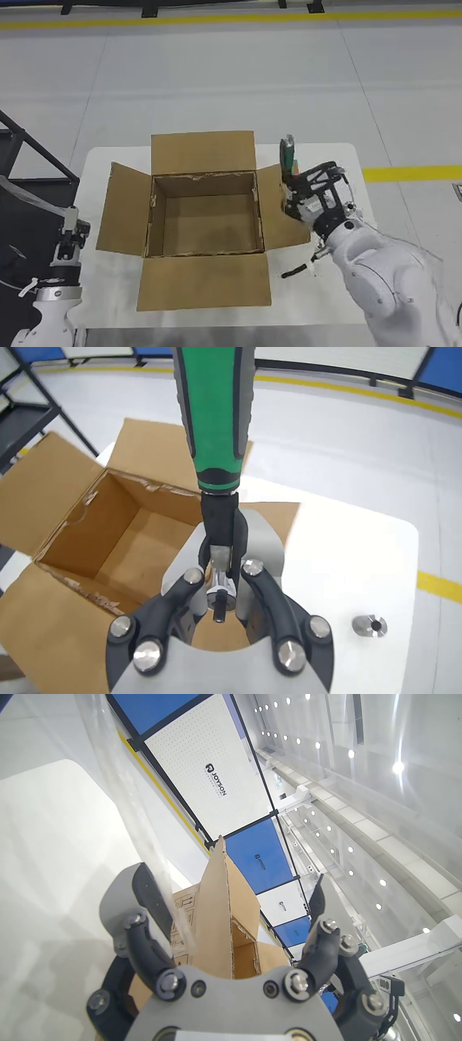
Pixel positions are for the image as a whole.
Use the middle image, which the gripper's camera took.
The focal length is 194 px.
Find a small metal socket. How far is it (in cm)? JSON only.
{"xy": [369, 626], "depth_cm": 32.3}
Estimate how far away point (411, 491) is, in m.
1.13
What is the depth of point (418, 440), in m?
1.31
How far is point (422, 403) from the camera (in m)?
1.46
